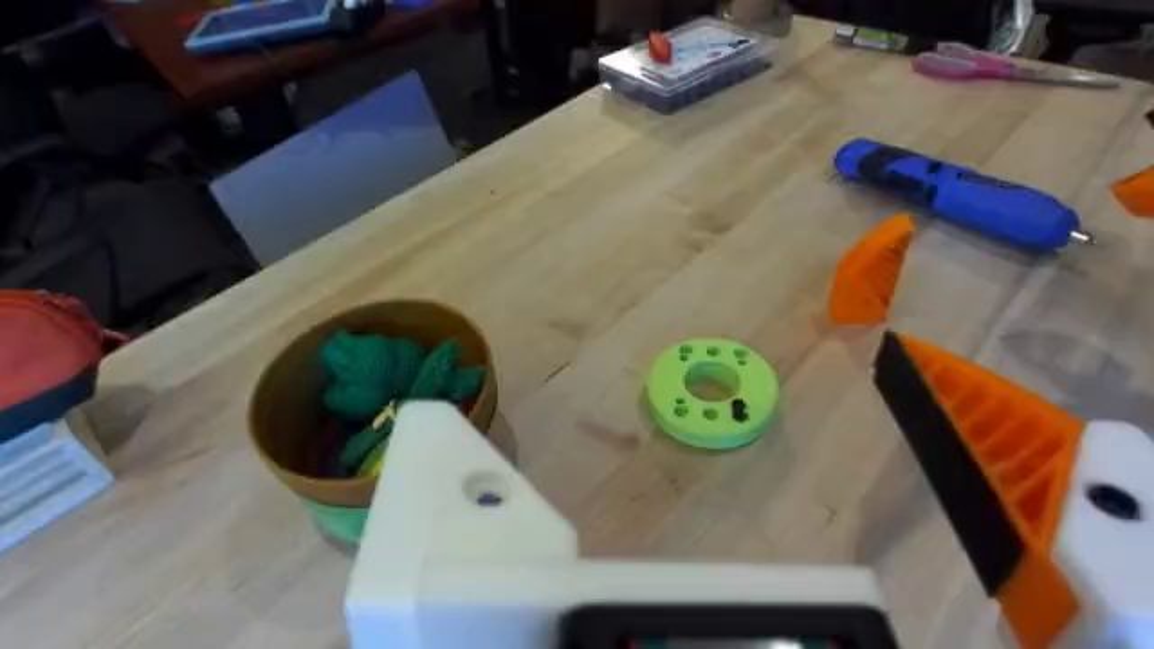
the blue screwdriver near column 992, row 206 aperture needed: 4.5 cm
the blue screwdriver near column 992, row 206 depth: 54.2 cm
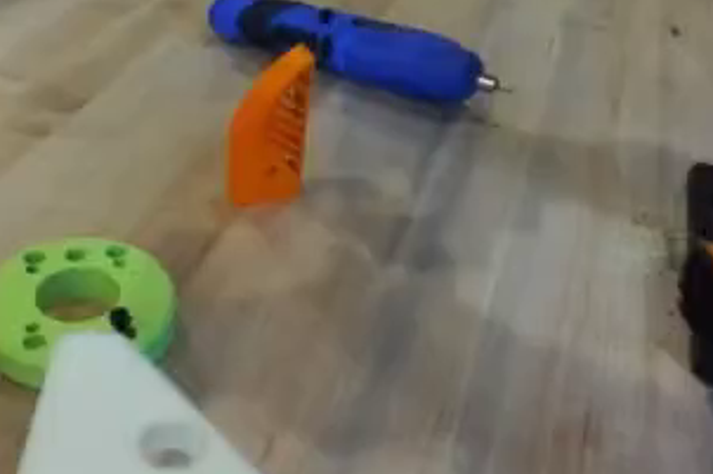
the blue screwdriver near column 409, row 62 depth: 58.5 cm
